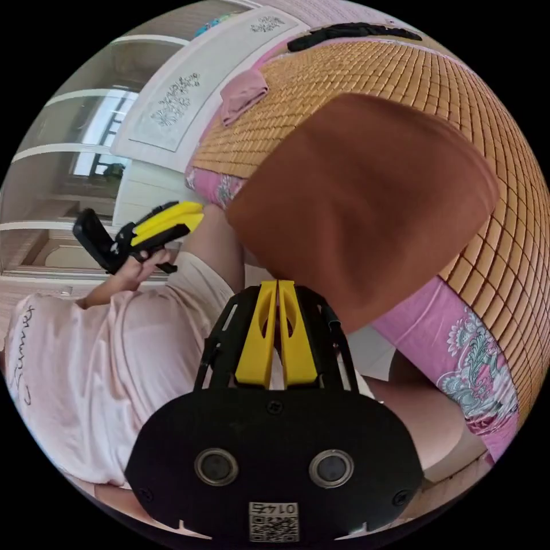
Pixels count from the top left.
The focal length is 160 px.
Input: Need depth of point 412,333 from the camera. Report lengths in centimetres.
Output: 17.1 cm
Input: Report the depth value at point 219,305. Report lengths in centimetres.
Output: 37.1 cm
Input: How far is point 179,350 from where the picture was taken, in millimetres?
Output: 204 mm
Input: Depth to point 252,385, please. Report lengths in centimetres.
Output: 5.7 cm
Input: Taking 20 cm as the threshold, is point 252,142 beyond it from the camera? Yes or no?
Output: yes
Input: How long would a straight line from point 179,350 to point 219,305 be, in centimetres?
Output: 17.4 cm
